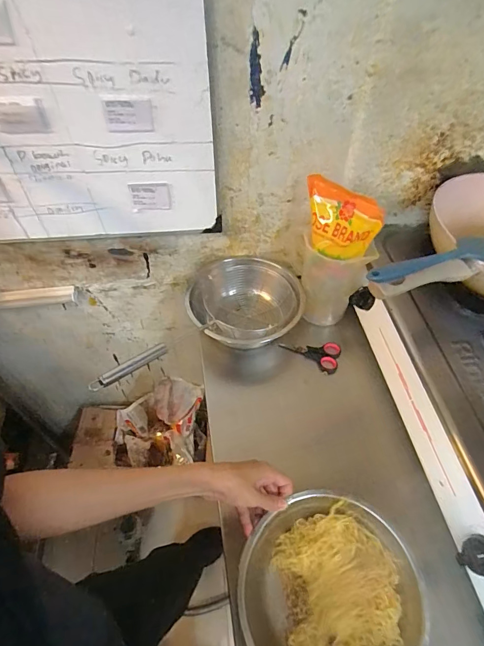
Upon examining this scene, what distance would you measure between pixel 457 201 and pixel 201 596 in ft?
3.844

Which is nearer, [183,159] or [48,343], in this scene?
[183,159]

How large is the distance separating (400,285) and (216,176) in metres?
0.349

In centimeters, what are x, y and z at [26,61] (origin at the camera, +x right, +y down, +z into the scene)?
(-25.2, -30.7, 47.4)

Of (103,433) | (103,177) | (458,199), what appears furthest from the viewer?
(103,433)

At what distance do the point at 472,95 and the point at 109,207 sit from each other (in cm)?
60.0

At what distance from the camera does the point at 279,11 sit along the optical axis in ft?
1.652

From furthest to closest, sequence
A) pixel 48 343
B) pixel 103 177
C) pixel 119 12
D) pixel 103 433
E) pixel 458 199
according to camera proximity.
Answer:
pixel 103 433
pixel 48 343
pixel 458 199
pixel 103 177
pixel 119 12

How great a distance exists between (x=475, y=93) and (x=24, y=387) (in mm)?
1140

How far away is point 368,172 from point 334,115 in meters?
0.126

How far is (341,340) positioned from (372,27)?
0.493 m

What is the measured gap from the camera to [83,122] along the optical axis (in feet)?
1.775

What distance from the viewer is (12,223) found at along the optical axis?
2.118 feet

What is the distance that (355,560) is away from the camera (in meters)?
0.439

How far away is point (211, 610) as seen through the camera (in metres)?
1.058

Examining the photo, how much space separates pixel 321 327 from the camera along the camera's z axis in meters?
0.770

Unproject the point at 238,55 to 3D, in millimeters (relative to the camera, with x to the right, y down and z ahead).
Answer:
(-5, -376, 563)

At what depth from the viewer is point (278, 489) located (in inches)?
19.16

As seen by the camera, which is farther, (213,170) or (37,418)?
(37,418)

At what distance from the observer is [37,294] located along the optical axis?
2.520 ft

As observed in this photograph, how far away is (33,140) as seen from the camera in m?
0.546

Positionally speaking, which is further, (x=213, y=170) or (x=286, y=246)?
(x=286, y=246)

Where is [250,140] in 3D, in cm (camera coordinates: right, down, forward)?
(1.4, -28.6, 62.0)
